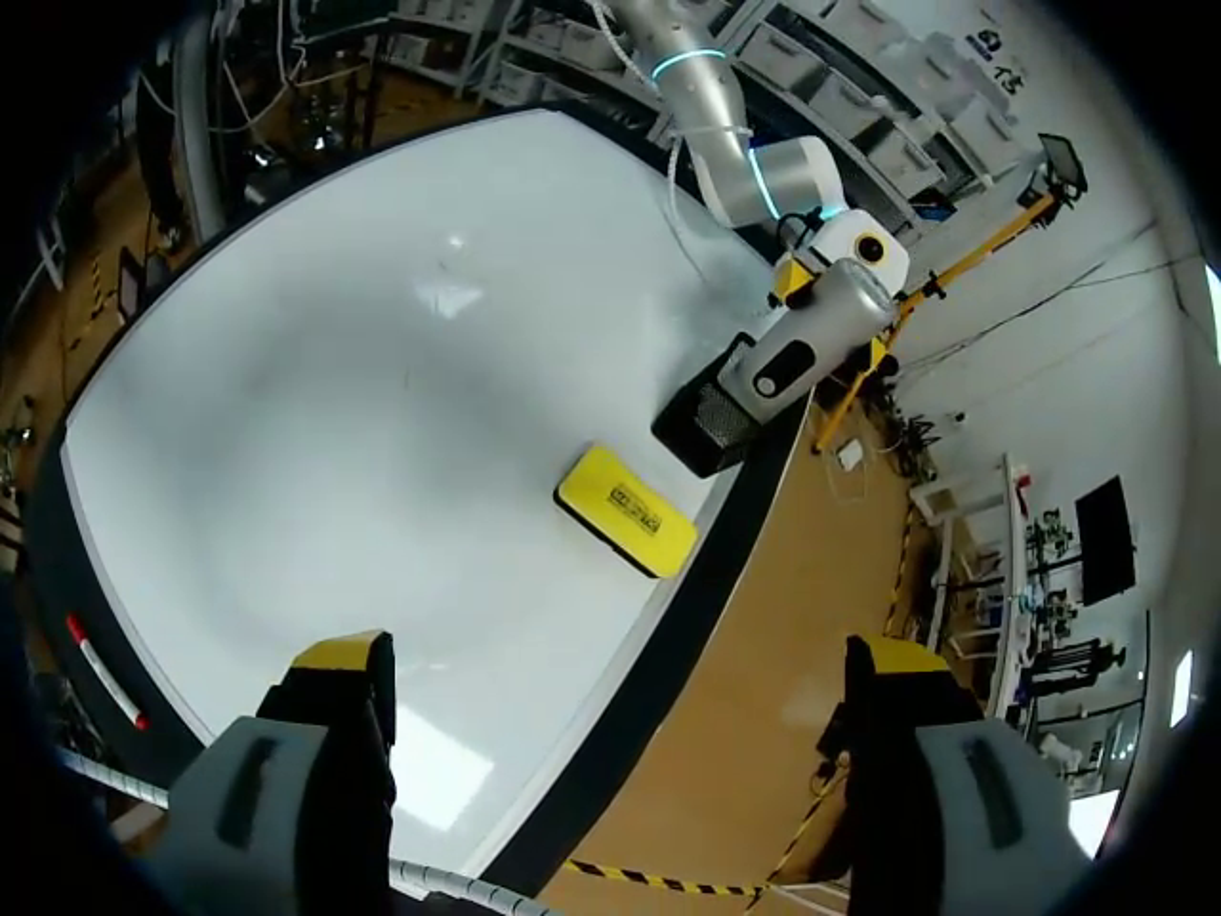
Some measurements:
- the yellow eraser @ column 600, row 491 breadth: 5.3 cm
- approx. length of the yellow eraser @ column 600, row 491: 11.0 cm
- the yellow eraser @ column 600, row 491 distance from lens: 29.0 cm
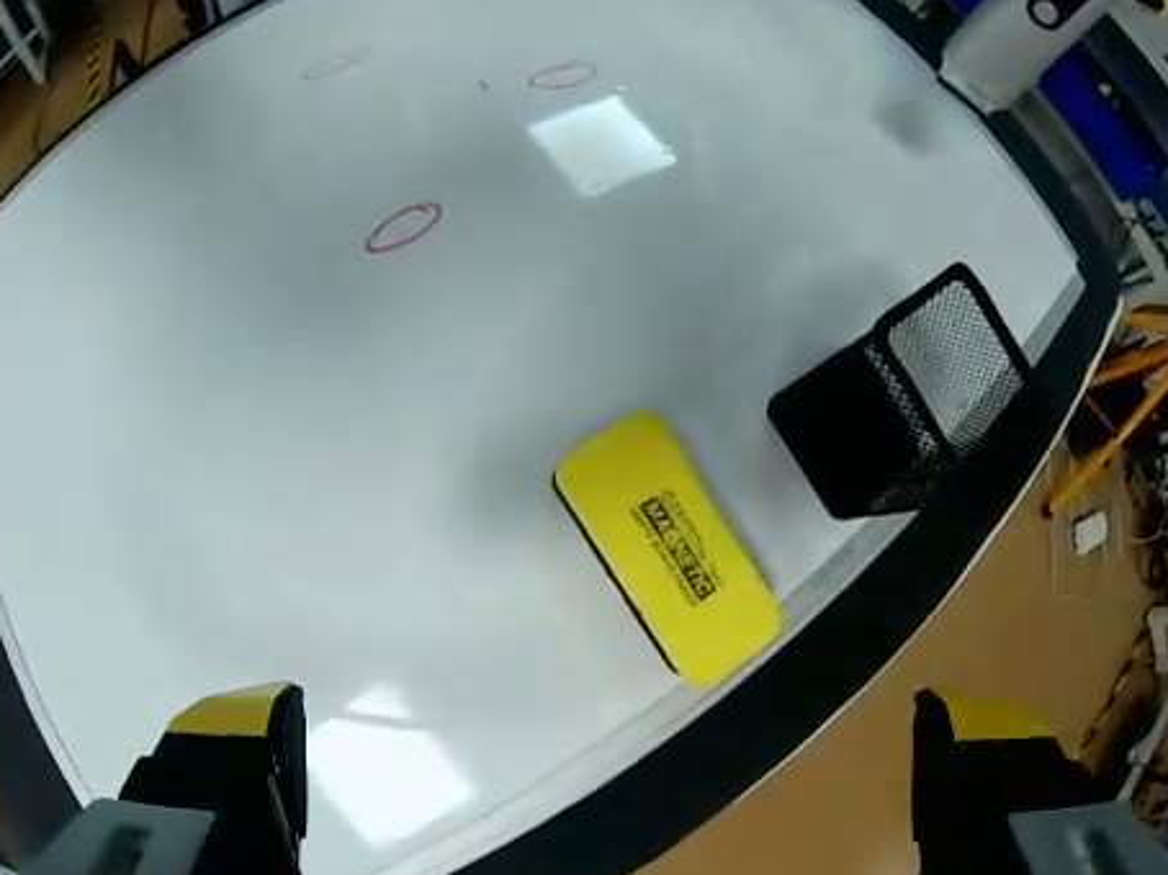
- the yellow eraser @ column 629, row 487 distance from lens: 21.2 cm
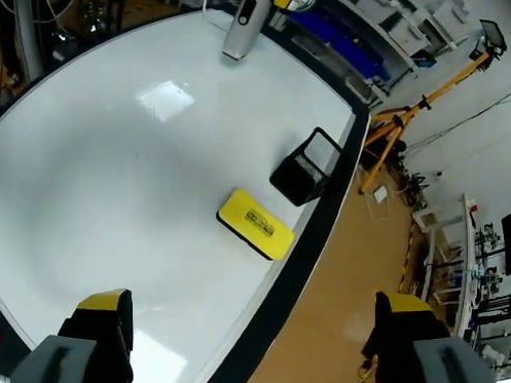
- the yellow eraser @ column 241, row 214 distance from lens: 28.9 cm
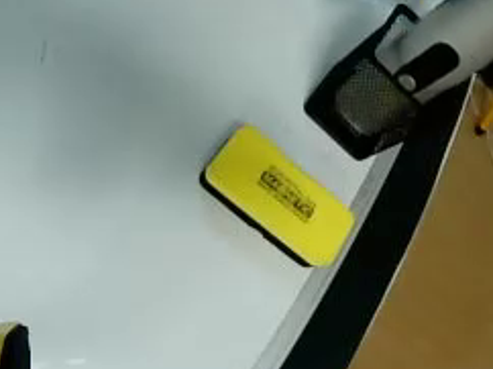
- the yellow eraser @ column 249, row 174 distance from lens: 29.0 cm
